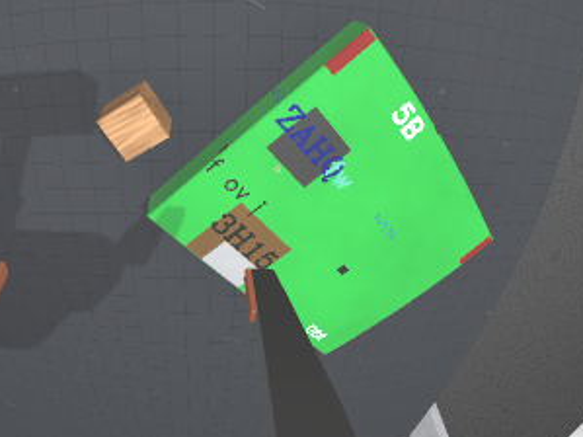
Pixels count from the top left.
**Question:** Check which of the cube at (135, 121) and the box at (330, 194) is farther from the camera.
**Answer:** box

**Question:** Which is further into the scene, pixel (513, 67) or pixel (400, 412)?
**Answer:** pixel (400, 412)

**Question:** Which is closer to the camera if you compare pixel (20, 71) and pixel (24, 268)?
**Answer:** pixel (20, 71)

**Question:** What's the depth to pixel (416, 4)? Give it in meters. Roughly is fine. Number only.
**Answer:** 0.18

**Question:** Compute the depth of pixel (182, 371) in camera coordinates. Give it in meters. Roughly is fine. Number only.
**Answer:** 0.30

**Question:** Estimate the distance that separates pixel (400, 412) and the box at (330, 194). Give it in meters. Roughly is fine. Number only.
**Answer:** 0.31

